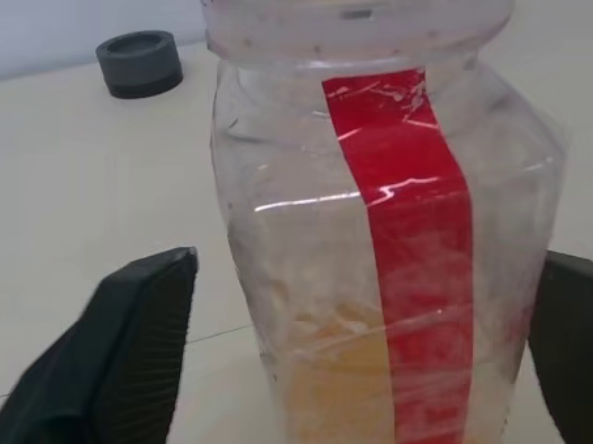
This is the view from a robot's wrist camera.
Question: After exchanging the positions of the cap seen at <137, 60> and the red strip, would the camera see the red strip as the more distant of the two?
Answer: yes

Question: Suppose you trimmed away the left half of the picture. Would most of the red strip remain?
Answer: yes

Question: For an arm entering from the left edge of the camera's view, which of the cap seen at <137, 60> or the red strip is first in line?
Answer: the cap

Question: Which would a tape measure from the camera show a bigger reading for, the cap seen at <137, 60> or the red strip?
Answer: the cap

